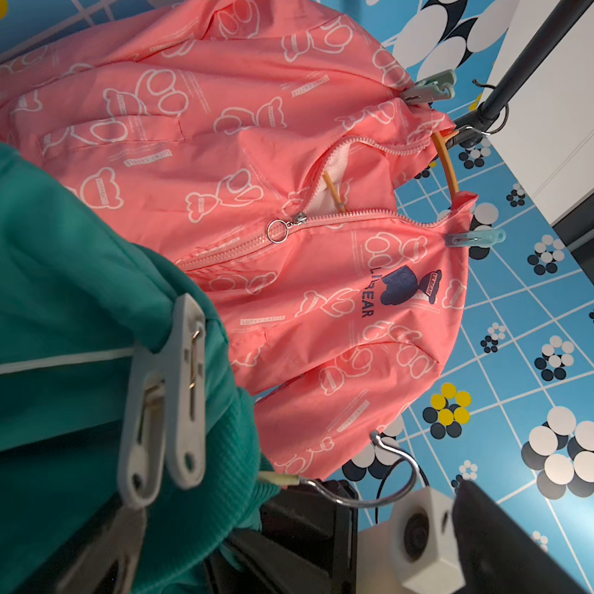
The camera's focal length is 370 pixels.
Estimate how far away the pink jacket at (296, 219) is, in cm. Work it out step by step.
True size ≈ 43.0 cm
Opposite edges: (116, 21), (438, 375)
Size in the image = √((438 − 116)² + (375 − 21)²) = 479 px
Distance from the camera = focal length × true size / size in the image = 370 × 43.0 / 479 = 33.2 cm
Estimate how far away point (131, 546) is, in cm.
8.8
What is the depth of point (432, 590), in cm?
15.4
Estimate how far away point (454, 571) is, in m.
0.149
